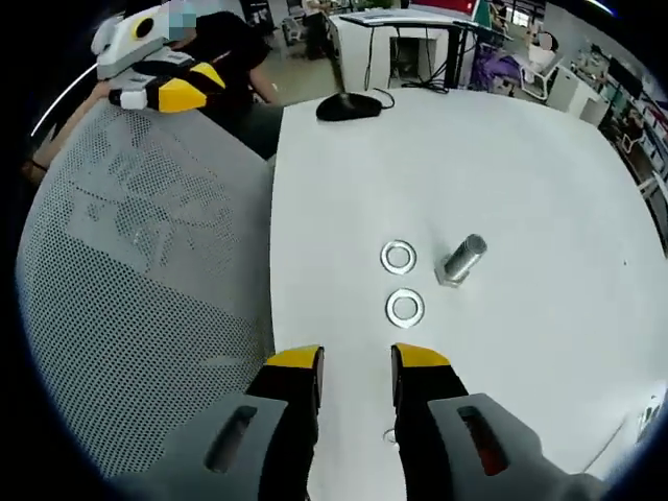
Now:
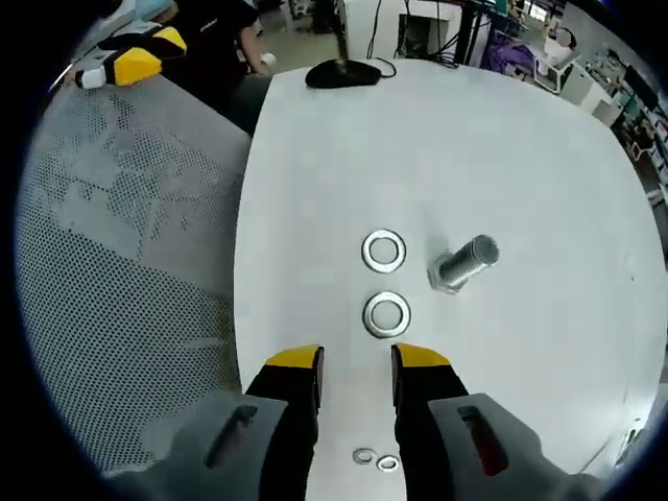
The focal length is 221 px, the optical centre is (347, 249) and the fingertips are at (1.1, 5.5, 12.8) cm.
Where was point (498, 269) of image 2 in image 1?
[496, 263]
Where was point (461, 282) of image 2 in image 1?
[462, 275]
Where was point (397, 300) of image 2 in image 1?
[412, 295]
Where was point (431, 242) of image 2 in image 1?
[436, 249]
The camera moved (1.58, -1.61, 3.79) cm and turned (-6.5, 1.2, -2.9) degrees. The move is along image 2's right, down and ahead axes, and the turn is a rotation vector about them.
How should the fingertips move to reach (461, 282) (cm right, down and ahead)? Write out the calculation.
Same point in image 1: (462, 275)
Lens distortion: small
Without the rotation = (462, 275) rotated by (6.5, -1.2, 2.9) degrees = (454, 255)
Parallax in y = 255 − 282 = -27 px
Pixels from centre = 255 − 249 = 6 px
Depth = (focal length × move down − pixels from centre × move ahead) / parallax = (221 × (-1.61) − 6 × 3.79) / (-27) = (-355.81 − 22.74) / (-27) = -378.55 / (-27) = 14.0 cm
Right of the camera ≈ 8.0 cm
Down from the camera ≈ 2.3 cm
Offset = (right, down, depth) − fingertips = (8.0, 2.3, 14.0) − (1.1, 5.5, 12.8) = (6.9, -3.2, 1.2) cm
Between the fingers? no
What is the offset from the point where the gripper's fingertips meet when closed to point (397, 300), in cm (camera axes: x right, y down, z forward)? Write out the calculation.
Same point in image 1: (412, 295)
Lens distortion: small
Without the rotation = (412, 295) rotated by (6.5, -1.2, 2.9) degrees = (404, 272)
Parallax in y = 272 − 300 = -28 px
Pixels from centre = 272 − 249 = 23 px
Depth = (focal length × move down − pixels from centre × move ahead) / parallax = (221 × (-1.61) − 23 × 3.79) / (-28) = (-355.81 − 87.17) / (-28) = -442.98 / (-28) = 15.8 cm
Right of the camera ≈ 3.6 cm
Down from the camera ≈ 3.8 cm
Offset = (right, down, depth) − fingertips = (3.6, 3.8, 15.8) − (1.1, 5.5, 12.8) = (2.5, -1.7, 3.0) cm
Between the fingers? no
